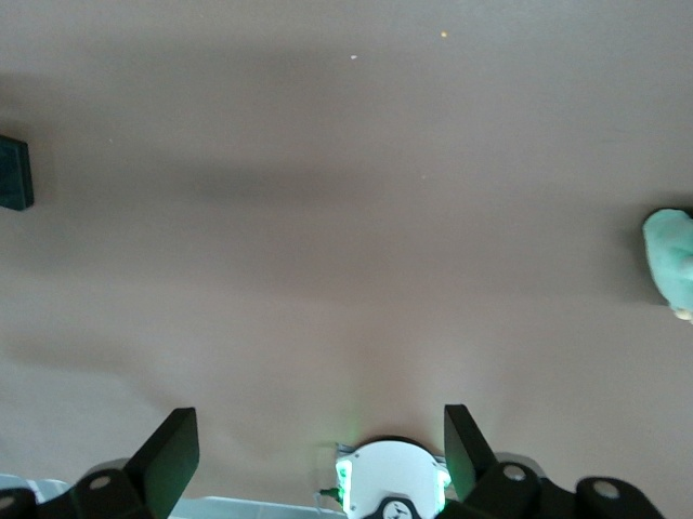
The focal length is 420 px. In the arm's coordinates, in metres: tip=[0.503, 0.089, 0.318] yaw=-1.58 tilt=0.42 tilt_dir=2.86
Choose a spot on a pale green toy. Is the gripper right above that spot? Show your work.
Pale green toy: pixel (671, 260)
Spot straight below the gripper: (370, 166)
Gap right in the image ~ 0.294 m
Gap up in the image ~ -0.066 m
Image right, in the arm's axes = (cos(yaw), sin(yaw)) = (cos(-1.58), sin(-1.58)) = (-0.009, -1.000)
Image up, in the arm's axes = (-sin(yaw), cos(yaw)) = (1.000, -0.009)
Move = gap right * image right + gap up * image up = 0.294 * (-0.009, -1.000) + (-0.066) * (1.000, -0.009) = (-0.069, -0.293) m
Target = tip + move = (0.503, 0.089) + (-0.069, -0.293) = (0.434, -0.204) m
Length of the move = sqrt((-0.069)**2 + (-0.293)**2) = 0.301 m
Lined up (within 0.02 m)? 0.301 >= 0.02, so no
